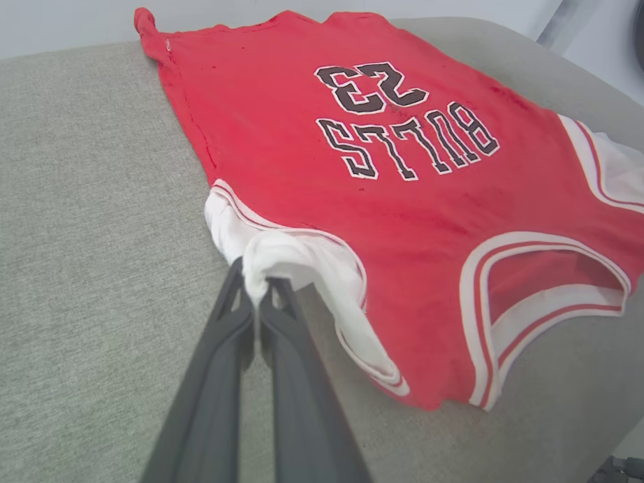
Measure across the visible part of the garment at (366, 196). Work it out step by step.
True size: about 35.6 cm
Opposite edges: (169, 99), (607, 315)
Size in pixels = sqrt((607 - 169)^2 + (315 - 99)^2) = 488 px
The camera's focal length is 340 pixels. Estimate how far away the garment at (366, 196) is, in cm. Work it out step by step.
Depth = focal length * true size / size in pixels = 340 * 35.6 / 488 = 24.8 cm
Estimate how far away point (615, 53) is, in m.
0.870
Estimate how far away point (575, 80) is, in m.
0.449
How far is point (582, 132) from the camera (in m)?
0.289
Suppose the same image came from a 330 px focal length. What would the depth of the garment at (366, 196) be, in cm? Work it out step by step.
Depth = focal length * true size / size in pixels = 330 * 35.6 / 488 = 24.1 cm
